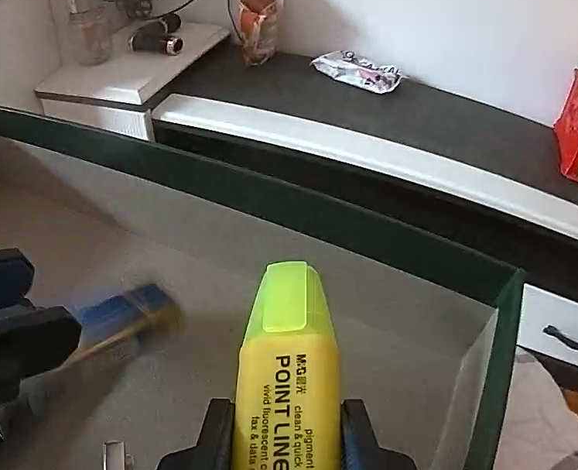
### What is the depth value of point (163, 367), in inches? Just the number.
6.7

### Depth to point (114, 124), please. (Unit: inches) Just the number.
36.1

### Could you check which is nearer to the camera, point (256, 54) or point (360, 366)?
point (360, 366)

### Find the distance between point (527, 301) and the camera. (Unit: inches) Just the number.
33.2

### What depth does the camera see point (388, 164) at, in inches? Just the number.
31.3

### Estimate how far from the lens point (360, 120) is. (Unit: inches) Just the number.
35.0

